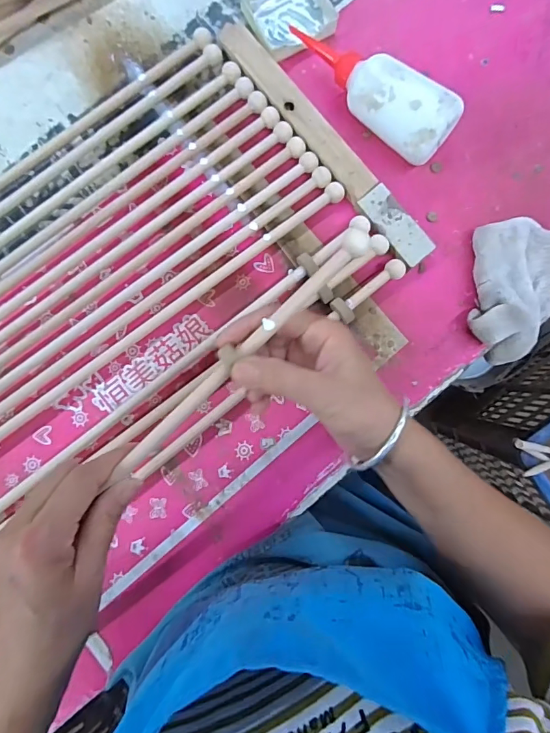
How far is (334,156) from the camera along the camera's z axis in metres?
0.39

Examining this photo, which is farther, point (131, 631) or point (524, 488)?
point (524, 488)

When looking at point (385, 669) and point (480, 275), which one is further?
point (480, 275)

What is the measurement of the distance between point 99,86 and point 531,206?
44.7 cm

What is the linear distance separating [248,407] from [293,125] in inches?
10.78

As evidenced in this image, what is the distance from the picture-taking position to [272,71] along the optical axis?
39.0cm

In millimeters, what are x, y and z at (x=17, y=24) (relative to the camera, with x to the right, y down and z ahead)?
(-259, -344, 409)

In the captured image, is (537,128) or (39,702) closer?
(39,702)

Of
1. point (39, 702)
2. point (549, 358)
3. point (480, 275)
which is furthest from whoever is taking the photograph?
point (549, 358)

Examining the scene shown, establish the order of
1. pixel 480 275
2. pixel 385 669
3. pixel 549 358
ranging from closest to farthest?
pixel 385 669 → pixel 480 275 → pixel 549 358

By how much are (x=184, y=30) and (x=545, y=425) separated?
716 millimetres

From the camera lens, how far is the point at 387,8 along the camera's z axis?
0.41 meters

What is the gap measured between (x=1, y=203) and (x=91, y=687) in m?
0.46

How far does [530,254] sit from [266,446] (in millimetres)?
304

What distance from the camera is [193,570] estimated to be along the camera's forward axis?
1.328ft

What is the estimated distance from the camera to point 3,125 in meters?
0.41

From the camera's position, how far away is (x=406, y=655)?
21.7 cm

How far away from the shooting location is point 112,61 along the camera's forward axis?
0.41 metres

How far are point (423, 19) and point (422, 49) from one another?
0.109 feet

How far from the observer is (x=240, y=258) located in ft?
1.32

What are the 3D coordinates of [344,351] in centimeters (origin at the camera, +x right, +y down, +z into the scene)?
(4.8, -1.1, 29.1)

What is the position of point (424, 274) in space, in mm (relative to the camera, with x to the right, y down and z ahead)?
(145, -90, 405)

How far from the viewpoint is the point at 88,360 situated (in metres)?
0.41
